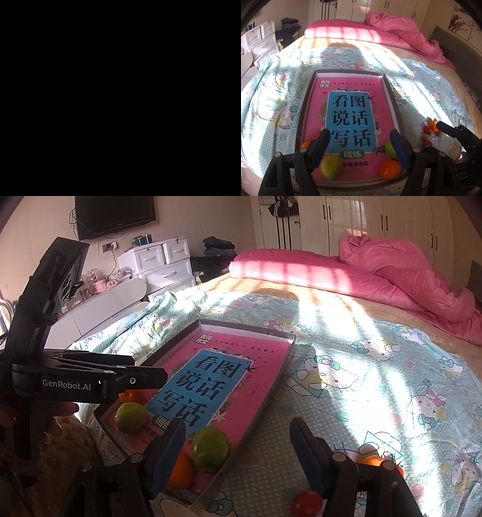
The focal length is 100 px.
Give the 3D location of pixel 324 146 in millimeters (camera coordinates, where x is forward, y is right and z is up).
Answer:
(89, -39, -50)

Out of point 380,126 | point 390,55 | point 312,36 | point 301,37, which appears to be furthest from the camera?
point 301,37

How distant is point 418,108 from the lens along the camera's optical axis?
291 millimetres

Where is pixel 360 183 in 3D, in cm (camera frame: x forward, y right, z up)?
(13.1, -0.2, -16.1)

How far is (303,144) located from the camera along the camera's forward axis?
13.5 centimetres

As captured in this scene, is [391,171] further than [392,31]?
No

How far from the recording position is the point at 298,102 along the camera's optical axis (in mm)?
220

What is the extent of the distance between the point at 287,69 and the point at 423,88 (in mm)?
587

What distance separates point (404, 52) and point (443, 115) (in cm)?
55.8

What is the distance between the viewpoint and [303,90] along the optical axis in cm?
25.0

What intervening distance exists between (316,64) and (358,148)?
1.101ft

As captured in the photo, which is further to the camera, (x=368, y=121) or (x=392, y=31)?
(x=392, y=31)

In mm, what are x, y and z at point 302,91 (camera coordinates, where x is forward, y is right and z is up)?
(247, -170, 21)

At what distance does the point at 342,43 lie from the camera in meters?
0.527

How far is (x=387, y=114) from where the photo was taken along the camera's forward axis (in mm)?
247

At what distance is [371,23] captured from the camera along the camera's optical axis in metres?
0.726

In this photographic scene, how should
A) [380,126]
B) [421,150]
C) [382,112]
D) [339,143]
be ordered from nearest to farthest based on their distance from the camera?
[421,150] → [339,143] → [380,126] → [382,112]

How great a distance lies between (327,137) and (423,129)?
274mm

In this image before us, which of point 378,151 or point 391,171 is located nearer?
point 391,171

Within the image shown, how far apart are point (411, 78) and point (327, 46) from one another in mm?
465

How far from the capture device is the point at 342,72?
29.5 cm

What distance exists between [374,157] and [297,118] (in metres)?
0.191

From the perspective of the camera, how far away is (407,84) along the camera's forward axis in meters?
0.367
